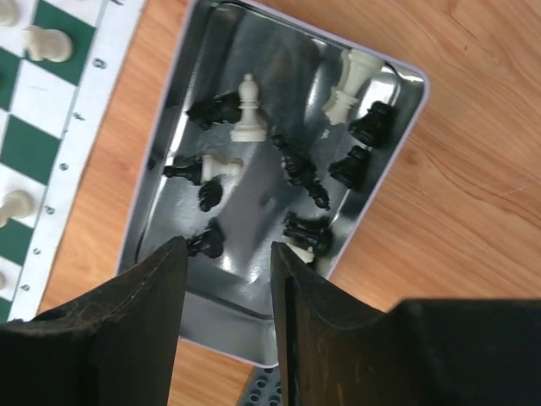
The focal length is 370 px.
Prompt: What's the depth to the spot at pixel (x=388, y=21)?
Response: 20.5 cm

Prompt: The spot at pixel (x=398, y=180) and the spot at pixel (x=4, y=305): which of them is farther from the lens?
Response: The spot at pixel (x=4, y=305)

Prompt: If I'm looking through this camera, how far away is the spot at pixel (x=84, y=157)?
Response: 23.5 cm

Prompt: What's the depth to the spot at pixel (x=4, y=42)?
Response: 20.9 cm

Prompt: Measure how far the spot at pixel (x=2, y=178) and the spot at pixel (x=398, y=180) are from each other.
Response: 26.6 cm

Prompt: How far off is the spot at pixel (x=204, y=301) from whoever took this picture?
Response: 26.6 cm

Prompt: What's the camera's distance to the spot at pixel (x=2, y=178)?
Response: 24.1 cm

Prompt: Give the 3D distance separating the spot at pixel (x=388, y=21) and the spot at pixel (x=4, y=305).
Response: 34.1 cm

